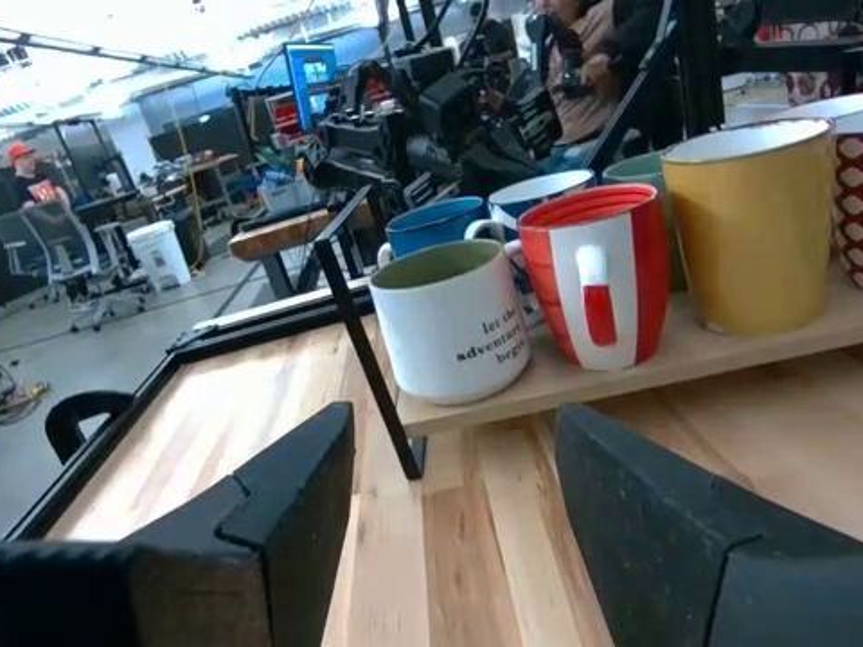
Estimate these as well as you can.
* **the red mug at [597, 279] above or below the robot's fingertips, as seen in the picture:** above
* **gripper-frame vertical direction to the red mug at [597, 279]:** down
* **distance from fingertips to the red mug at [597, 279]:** 0.238 m
